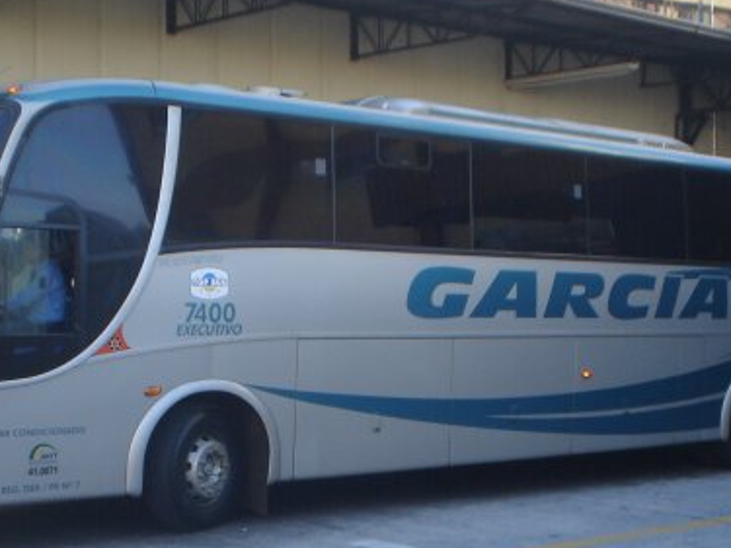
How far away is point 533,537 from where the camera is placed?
1198 cm

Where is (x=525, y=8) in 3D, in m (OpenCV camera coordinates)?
(2.19, -3.63, 19.74)

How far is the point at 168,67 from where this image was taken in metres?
18.1

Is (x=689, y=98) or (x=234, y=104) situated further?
(x=689, y=98)

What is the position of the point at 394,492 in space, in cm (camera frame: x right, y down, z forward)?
(29, 217, 1453)

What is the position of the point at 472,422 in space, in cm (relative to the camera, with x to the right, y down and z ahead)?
(102, 141, 1385)

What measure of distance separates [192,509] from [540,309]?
4.57m

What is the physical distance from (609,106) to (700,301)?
28.6 feet

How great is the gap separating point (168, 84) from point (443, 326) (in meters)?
3.62

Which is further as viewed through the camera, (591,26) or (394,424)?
(591,26)

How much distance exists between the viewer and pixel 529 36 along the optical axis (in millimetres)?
21879

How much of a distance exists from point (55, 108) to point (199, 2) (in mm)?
7834

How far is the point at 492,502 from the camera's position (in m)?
14.0

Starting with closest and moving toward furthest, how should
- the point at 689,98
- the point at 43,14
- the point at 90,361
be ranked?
the point at 90,361 < the point at 43,14 < the point at 689,98

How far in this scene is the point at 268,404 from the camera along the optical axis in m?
12.0

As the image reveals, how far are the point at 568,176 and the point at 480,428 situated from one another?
2832 millimetres

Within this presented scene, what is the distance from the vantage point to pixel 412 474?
1606 cm

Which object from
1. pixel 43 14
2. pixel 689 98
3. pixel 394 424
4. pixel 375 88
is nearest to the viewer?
pixel 394 424

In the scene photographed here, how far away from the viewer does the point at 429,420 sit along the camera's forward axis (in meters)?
13.4

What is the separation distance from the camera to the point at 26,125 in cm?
1056

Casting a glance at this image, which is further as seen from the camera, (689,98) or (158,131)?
(689,98)

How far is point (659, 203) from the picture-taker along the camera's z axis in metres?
15.9

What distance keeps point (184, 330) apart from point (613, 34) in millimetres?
12063
